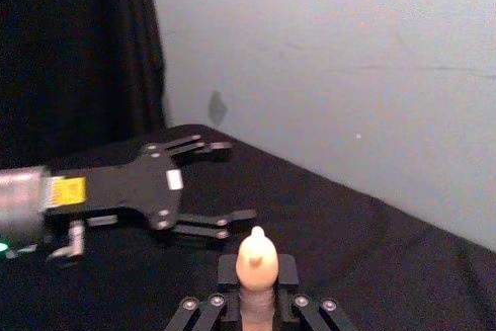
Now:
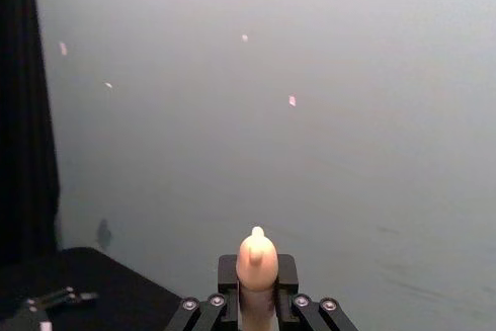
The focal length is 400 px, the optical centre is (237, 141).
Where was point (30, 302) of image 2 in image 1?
[151, 148]
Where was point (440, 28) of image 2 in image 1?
out of view
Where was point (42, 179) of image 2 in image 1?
[146, 52]
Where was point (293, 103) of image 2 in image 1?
out of view
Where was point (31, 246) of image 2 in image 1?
[142, 124]
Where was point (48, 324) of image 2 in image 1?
[175, 173]
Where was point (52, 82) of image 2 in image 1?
out of view
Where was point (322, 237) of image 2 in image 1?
out of view
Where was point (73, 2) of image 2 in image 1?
out of view
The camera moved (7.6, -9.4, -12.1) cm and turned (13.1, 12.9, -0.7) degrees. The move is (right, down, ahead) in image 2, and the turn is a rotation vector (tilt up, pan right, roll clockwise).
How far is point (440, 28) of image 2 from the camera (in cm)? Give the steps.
In image 1: out of view, so can't triangulate
Depth by eye ≈ 38.8 cm
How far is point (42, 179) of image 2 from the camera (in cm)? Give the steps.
In image 1: (146, 52)
Lens distortion: small
With the camera's turn undone = (146, 52) rotated by (-13.1, -12.9, 0.7) degrees = (48, 140)
Disparity in y = 140 − 179 = -39 px
Pixels from centre = 140 − 141 = -1 px
Depth = (focal length × move down − pixels from centre × move ahead) / disparity = (400 × (-9.4) − (-1) × (-12.1)) / (-39) = (-3760 − 12.1) / (-39) = -3772.1 / (-39) = 96.7 cm
